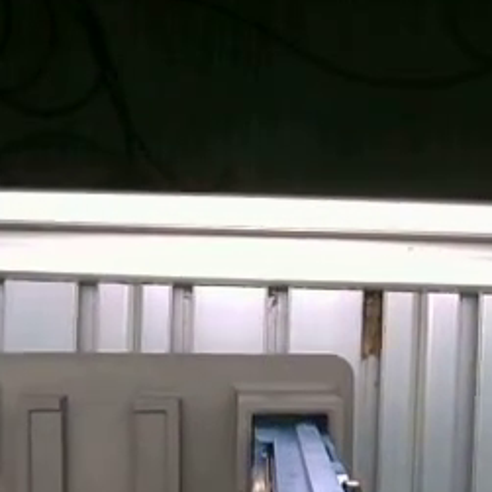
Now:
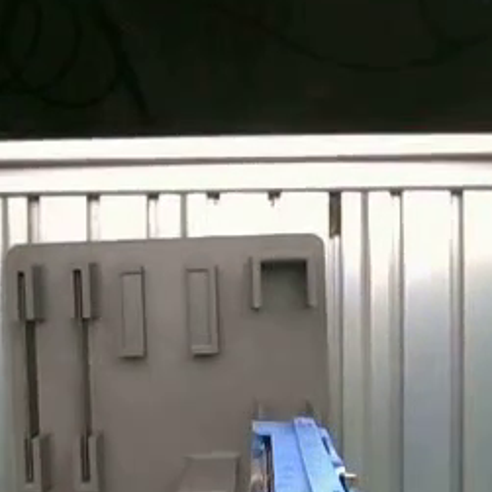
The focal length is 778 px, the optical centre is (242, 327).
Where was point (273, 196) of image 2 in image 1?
[272, 295]
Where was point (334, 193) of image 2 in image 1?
[373, 291]
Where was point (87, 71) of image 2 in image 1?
[63, 75]
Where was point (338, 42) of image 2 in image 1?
[355, 53]
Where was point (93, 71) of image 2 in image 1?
[70, 75]
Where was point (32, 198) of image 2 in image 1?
out of view
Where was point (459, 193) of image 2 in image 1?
out of view
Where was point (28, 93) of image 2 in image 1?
out of view
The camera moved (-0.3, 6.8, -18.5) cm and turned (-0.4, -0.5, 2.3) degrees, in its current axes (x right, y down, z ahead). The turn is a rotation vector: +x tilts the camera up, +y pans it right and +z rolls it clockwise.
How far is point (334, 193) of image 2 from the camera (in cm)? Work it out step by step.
Match in image 1: (373, 291)
Lens distortion: small
With the camera's turn undone = (373, 291) rotated by (0.4, 0.5, -2.3) degrees = (378, 280)
Shift in y = 280 − 193 = 87 px
Pixels from centre = 280 − 327 = -47 px
Depth = (focal length × move down − pixels from centre × move ahead) / shift = (778 × 6.8 − (-47) × (-18.5)) / 87 = (5290.4 − 869.5) / 87 = 4420.9 / 87 = 50.8 cm
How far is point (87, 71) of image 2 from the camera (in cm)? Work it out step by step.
Match in image 1: (63, 75)
Lens distortion: small
With the camera's turn undone = (63, 75) rotated by (0.4, 0.5, -2.3) degrees = (60, 77)
Shift in x = 60 − 87 = -27 px
Pixels from centre = 60 − 242 = -182 px
Depth = (focal length × move right − pixels from centre × move ahead) / shift = (778 × (-0.3) − (-182) × (-18.5)) / (-27) = (-233.4 − 3367) / (-27) = -3600.4 / (-27) = 133.3 cm
